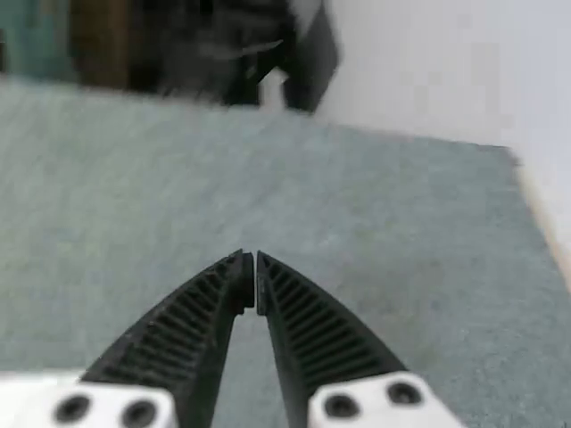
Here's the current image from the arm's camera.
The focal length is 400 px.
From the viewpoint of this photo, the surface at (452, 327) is 0.367m away.
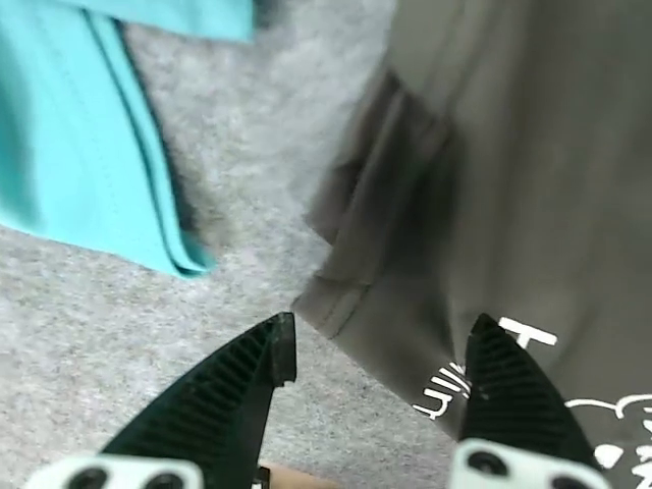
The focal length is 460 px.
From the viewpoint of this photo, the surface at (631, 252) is 0.140m away.
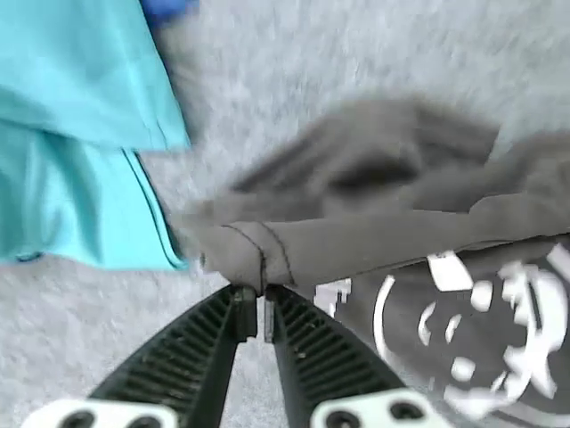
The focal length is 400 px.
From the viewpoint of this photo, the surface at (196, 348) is 0.095m away.
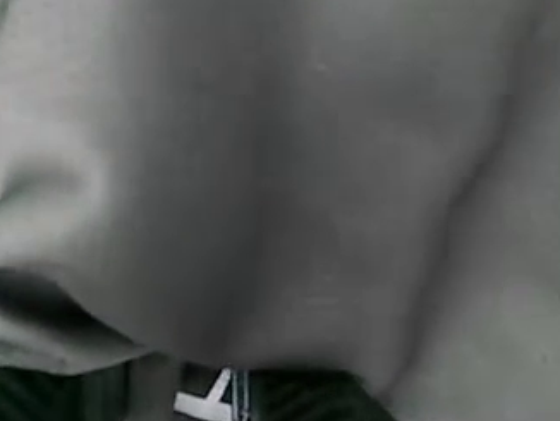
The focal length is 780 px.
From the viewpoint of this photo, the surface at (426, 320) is 0.116m away.
